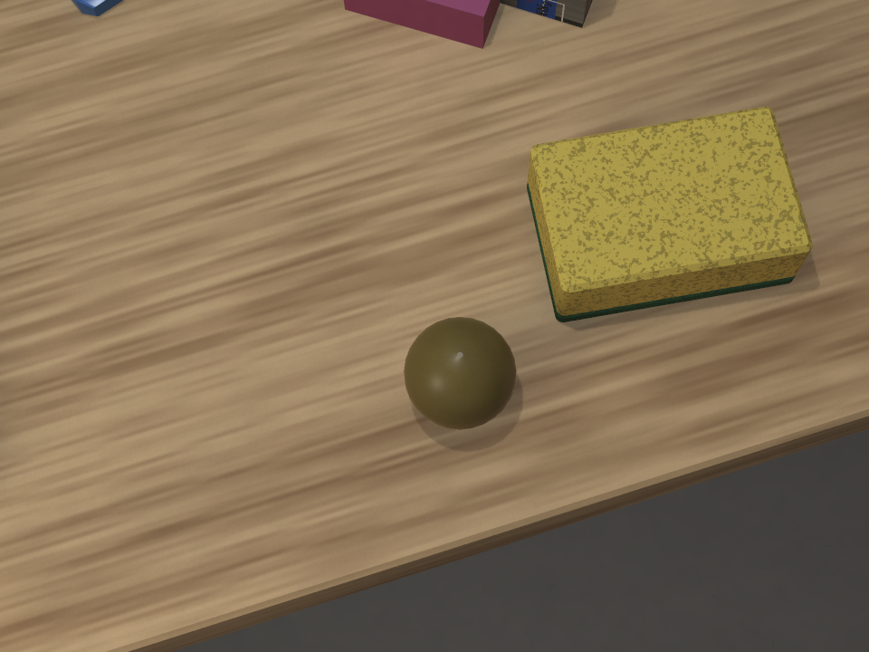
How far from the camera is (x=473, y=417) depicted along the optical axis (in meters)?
0.477

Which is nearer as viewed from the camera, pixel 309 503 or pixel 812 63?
pixel 309 503

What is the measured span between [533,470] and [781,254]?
11.7 cm

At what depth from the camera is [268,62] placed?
55.8cm

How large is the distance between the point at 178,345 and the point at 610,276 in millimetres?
162

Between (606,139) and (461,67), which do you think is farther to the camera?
(461,67)

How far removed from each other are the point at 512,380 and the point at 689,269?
7.4 cm

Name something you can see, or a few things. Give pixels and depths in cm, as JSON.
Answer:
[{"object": "ball", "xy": [460, 373], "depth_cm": 47.0}]

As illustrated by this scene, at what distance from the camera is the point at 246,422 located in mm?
506

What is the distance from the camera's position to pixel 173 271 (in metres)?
0.527

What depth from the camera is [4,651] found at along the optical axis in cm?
47.9

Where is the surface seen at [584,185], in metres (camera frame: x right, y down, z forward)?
(0.054, -0.051, 0.500)

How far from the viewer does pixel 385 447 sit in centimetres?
50.2

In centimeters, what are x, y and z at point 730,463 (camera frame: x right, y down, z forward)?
(10.9, 5.0, 50.6)

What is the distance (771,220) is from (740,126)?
39 millimetres

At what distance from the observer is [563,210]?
1.629 ft

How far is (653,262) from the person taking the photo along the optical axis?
48.9 centimetres
